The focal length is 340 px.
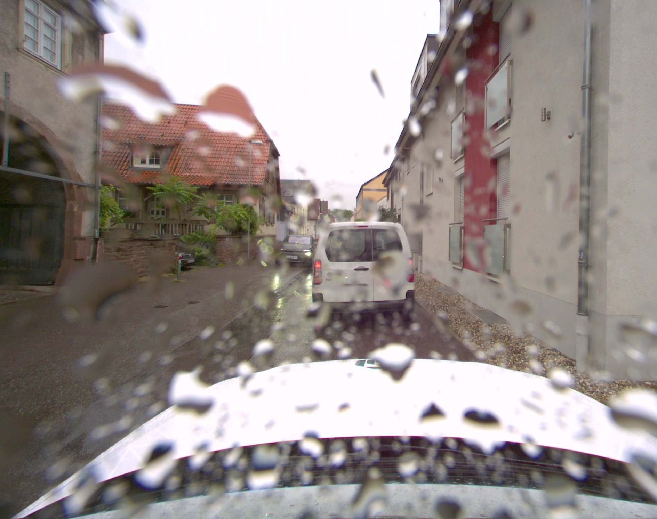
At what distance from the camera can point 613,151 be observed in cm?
315

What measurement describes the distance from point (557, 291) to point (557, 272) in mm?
249

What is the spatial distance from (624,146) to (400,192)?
1811 centimetres

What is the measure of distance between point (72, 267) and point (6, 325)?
3374 mm

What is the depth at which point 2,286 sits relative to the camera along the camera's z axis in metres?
9.28

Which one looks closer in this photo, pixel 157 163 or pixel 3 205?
pixel 3 205

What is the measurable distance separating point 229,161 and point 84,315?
50.9 feet

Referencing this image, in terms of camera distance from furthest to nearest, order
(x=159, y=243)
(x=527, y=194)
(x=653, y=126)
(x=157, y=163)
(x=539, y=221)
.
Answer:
(x=157, y=163)
(x=159, y=243)
(x=527, y=194)
(x=539, y=221)
(x=653, y=126)

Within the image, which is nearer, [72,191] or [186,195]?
[72,191]

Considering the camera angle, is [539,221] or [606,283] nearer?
[606,283]

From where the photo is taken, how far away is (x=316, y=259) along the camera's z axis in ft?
18.7

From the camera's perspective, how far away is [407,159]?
18.0 m

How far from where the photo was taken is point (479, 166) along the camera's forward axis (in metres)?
6.94

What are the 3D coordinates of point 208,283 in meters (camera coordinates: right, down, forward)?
(-3.56, 0.67, 11.14)

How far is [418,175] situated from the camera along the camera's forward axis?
14.5 metres

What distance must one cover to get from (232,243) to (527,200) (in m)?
14.7

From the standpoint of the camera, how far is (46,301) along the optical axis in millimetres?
8138

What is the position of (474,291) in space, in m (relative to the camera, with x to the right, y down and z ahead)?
(3.37, 0.72, 7.37)

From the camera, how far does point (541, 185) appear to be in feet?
14.6

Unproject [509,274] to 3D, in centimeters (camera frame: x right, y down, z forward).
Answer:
(319, 27, 554)

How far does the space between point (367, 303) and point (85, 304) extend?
19.7 feet

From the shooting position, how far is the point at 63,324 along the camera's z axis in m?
6.21

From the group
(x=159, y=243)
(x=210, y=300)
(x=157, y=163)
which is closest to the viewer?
(x=210, y=300)
